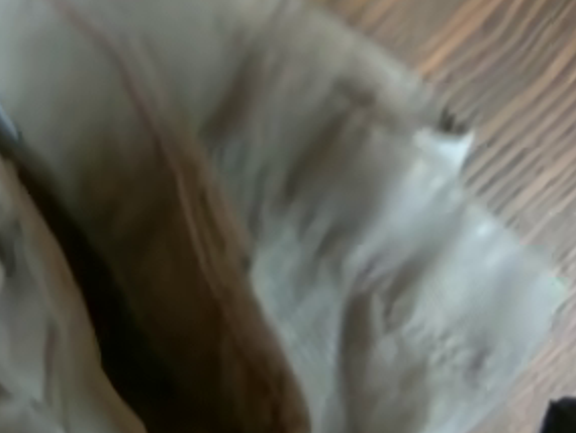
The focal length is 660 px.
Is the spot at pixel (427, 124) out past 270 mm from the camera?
No.
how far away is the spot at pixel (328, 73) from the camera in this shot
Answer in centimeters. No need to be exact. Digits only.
15
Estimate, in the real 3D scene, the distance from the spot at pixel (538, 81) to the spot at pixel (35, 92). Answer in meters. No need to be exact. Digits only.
0.11
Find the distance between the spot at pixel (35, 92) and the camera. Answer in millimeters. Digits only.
118
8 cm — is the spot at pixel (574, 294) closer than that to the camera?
No.
